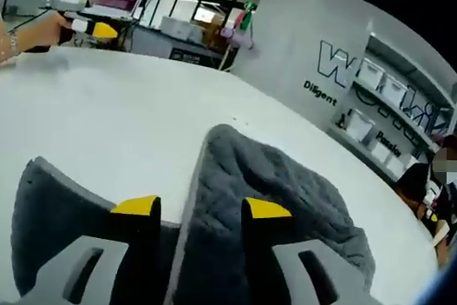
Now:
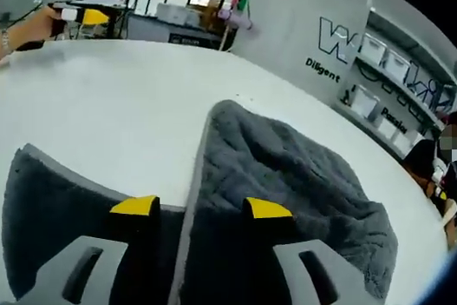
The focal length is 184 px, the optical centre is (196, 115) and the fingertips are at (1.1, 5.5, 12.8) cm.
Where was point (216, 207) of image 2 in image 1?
[208, 226]
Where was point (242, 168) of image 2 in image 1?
[233, 192]
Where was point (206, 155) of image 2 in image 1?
[201, 178]
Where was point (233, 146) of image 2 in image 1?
[227, 170]
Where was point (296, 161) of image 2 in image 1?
[284, 187]
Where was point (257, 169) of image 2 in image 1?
[247, 193]
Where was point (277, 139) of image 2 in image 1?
[269, 165]
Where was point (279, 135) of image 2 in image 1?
[271, 161]
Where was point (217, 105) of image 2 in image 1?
[213, 129]
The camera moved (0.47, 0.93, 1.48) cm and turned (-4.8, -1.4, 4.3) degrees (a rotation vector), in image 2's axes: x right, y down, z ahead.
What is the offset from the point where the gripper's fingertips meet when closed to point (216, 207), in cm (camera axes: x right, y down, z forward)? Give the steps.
Match in image 1: (208, 226)
Lens distortion: too large to triangulate
Depth ≈ 12.9 cm
Right of the camera ≈ 1.5 cm
Down from the camera ≈ 7.1 cm
From the fingertips = (right, down, depth) - fingertips = (1.5, 7.1, 12.9) - (1.1, 5.5, 12.8) = (0.4, 1.6, 0.1) cm
Between the fingers? maybe
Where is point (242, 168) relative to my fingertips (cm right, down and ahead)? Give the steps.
Match in image 1: (233, 192)
Lens distortion: small
With the camera's turn undone = (233, 192) rotated by (4.8, 1.4, -4.3) degrees = (241, 172)
Disparity in y = 172 - 168 = 4 px, too small to triangulate
Depth ≈ 17.7 cm
Right of the camera ≈ 4.6 cm
Down from the camera ≈ 5.3 cm
From the fingertips = (right, down, depth) - fingertips = (4.6, 5.3, 17.7) - (1.1, 5.5, 12.8) = (3.5, -0.2, 4.9) cm
Between the fingers? no
